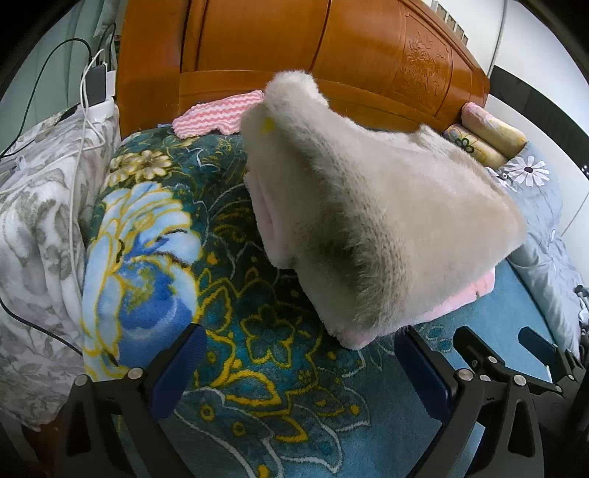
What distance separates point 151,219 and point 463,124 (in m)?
1.165

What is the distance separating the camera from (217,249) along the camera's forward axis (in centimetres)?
17.4

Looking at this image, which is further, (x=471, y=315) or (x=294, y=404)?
(x=471, y=315)

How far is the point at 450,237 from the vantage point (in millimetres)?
87

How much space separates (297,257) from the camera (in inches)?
4.41

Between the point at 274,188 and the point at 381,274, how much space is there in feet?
0.229

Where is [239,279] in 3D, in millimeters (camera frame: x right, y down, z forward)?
(-43, 16, 162)

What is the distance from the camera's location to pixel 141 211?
176 mm

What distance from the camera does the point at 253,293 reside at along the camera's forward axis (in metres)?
0.157

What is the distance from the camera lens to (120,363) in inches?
3.90

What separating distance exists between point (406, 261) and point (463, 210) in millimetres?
74

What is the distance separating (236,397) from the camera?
109 millimetres

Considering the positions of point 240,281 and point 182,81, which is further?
point 182,81

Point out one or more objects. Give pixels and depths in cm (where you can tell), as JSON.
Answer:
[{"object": "folded pink fleece garment", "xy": [460, 302], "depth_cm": 18.0}, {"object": "orange wooden headboard", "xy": [295, 55]}, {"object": "folded beige fluffy garment", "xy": [368, 206], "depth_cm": 7.2}, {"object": "pink striped cloth", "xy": [217, 114], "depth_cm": 31.8}, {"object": "grey leaf-patterned quilt", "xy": [37, 221]}]

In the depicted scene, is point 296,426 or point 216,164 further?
point 216,164

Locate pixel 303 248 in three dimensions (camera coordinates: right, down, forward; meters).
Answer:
(0.003, -0.004, 0.104)

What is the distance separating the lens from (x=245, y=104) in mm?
336

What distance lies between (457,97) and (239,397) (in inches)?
44.73
